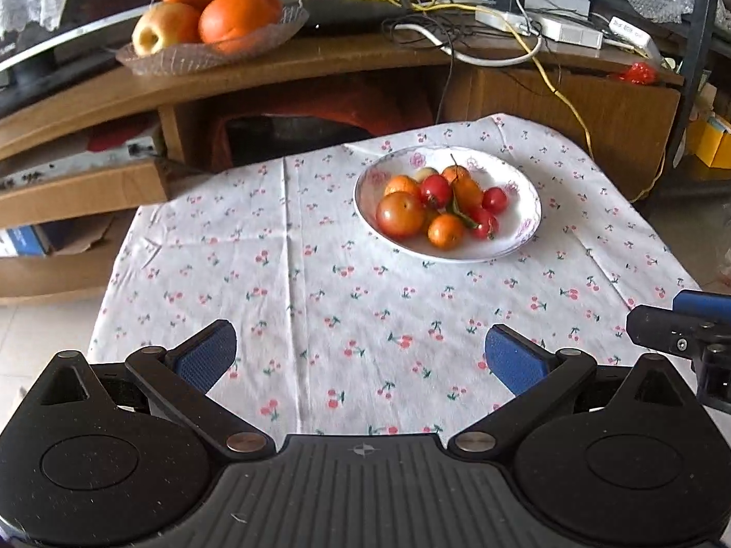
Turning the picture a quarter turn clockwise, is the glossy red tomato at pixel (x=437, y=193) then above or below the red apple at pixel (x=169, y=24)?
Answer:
Below
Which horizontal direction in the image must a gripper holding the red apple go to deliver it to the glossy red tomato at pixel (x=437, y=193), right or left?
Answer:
Right
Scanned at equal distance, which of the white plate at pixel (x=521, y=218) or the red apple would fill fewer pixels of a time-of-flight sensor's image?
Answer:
The red apple
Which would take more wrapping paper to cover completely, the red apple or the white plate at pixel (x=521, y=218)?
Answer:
The white plate
